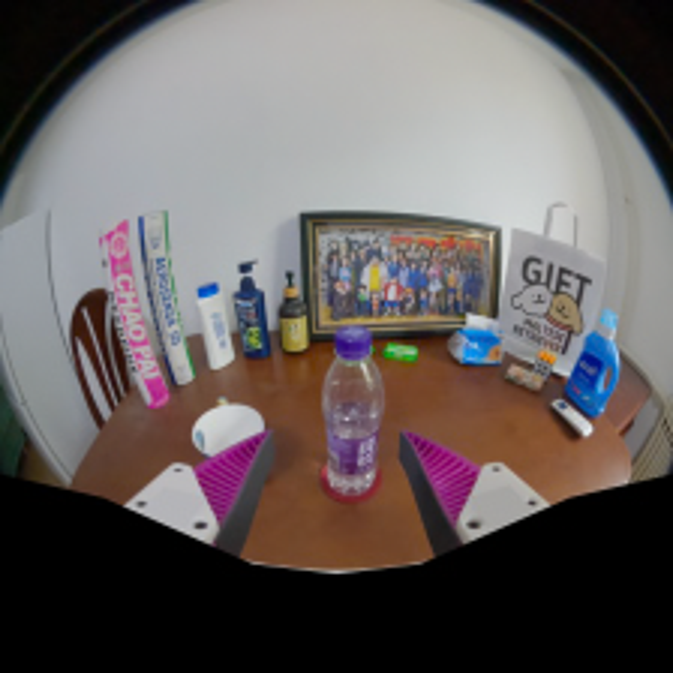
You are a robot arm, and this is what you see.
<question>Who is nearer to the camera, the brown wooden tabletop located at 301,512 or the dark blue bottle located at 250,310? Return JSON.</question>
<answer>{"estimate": "brown wooden tabletop"}</answer>
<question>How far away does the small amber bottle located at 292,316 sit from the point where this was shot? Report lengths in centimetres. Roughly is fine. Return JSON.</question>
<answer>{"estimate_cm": 61}</answer>
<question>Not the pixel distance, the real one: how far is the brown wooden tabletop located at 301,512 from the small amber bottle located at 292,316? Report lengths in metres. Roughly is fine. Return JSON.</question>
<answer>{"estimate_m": 0.43}</answer>
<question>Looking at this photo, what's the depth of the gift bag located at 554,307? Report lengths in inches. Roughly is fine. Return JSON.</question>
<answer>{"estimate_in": 20}</answer>
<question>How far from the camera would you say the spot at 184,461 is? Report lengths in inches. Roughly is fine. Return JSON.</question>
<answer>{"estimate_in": 13}</answer>
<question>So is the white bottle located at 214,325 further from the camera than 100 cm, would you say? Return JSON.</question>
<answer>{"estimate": false}</answer>
